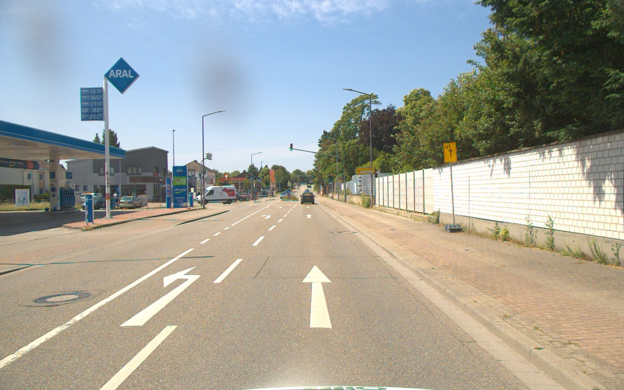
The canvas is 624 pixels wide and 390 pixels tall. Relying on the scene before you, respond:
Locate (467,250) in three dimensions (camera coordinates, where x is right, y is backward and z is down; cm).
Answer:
(350, -1220, 130)

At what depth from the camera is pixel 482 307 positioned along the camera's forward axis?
259 inches

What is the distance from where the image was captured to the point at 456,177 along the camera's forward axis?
62.2 feet

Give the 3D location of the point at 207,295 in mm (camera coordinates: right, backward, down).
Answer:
(-1622, -7736, 1451)

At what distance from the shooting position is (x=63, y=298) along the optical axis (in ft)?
26.3

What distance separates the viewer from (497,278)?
335 inches

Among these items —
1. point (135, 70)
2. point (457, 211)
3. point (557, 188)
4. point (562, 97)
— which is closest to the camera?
point (562, 97)

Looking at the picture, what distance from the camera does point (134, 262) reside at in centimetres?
1195

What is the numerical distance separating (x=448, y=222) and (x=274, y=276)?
12.0m

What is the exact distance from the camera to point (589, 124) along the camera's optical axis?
10.9m

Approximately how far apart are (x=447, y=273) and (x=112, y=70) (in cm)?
2734

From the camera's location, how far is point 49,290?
8617 millimetres

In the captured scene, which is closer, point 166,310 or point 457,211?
point 166,310

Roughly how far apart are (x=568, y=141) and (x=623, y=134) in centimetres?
176

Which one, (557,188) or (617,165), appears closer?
(617,165)

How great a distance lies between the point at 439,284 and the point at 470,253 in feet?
11.3

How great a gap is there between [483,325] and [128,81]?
2912cm

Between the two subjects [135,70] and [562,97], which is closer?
[562,97]

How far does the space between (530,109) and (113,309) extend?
9.73 m

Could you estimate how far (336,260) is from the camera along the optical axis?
11.6 meters

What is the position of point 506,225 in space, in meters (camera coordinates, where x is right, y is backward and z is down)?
(5.18, -14.34, 0.87)

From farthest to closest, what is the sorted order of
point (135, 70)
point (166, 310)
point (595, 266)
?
point (135, 70)
point (595, 266)
point (166, 310)

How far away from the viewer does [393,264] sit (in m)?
11.1
